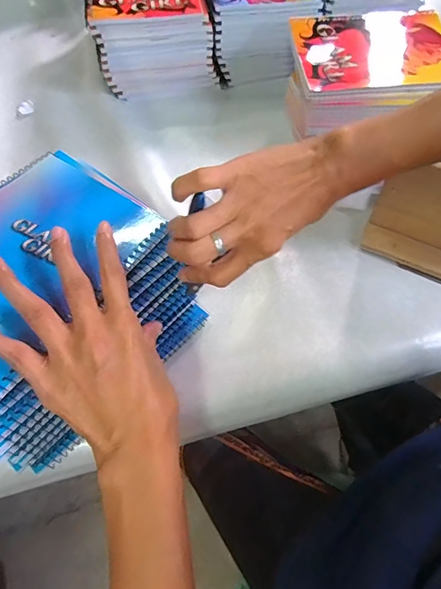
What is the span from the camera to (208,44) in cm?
55.6

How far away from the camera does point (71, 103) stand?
0.60 m

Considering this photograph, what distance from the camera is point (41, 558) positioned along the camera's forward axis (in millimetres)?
1064

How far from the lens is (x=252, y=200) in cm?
27.6

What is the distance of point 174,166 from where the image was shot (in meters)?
0.54

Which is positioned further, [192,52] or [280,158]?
[192,52]

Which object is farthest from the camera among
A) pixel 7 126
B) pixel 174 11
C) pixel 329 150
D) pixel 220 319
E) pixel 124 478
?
pixel 7 126

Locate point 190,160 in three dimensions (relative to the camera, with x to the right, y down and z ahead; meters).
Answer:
(-0.041, -0.186, 0.557)

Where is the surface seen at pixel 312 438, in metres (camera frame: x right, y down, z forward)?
(0.262, 0.404, 1.161)

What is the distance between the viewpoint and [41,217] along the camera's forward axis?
0.34m

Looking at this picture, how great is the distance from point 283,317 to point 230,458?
0.744 ft

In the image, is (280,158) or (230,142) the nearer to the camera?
(280,158)

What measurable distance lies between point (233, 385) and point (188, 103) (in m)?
0.44

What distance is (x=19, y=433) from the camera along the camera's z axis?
30.0 centimetres

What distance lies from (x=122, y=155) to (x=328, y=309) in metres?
0.35

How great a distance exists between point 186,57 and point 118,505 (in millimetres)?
559

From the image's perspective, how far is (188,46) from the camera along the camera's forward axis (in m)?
0.55

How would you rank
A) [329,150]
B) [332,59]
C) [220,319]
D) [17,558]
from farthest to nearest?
1. [17,558]
2. [332,59]
3. [220,319]
4. [329,150]

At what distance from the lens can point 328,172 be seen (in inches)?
11.04

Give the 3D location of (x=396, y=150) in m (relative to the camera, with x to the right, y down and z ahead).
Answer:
(0.123, -0.101, 0.272)

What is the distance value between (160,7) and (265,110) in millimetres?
194

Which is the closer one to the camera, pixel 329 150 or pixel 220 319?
pixel 329 150

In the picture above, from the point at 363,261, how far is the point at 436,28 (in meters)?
0.33
